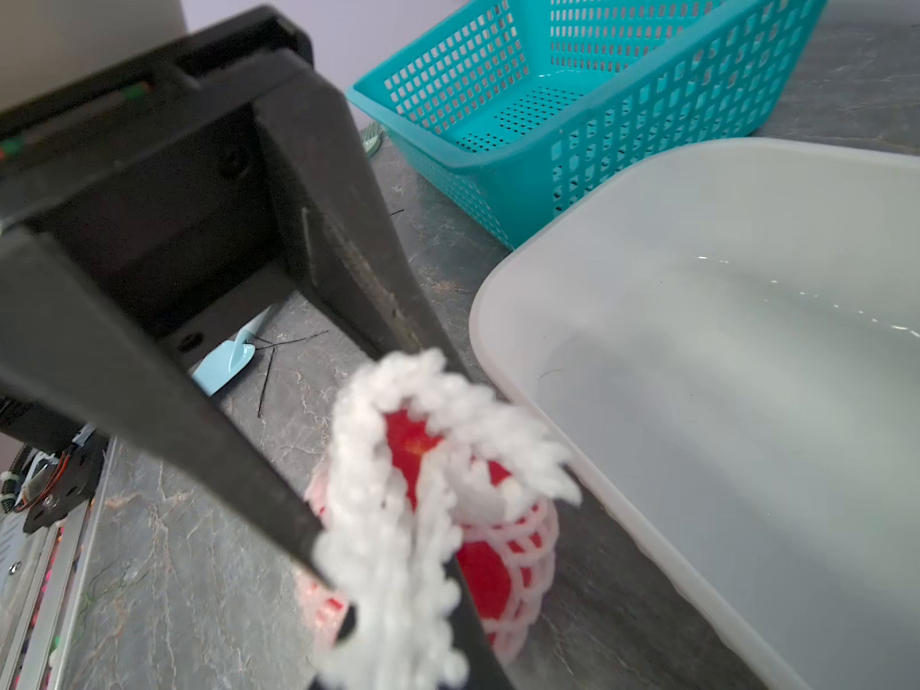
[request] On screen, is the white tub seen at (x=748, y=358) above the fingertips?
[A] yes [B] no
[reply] A
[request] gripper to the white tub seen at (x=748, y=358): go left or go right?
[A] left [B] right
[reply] B
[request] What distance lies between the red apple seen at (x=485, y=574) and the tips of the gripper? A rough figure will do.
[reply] 23 millimeters
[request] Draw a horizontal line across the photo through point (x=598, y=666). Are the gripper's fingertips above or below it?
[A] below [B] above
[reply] B
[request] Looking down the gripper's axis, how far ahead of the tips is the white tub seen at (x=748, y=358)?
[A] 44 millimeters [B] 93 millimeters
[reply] B
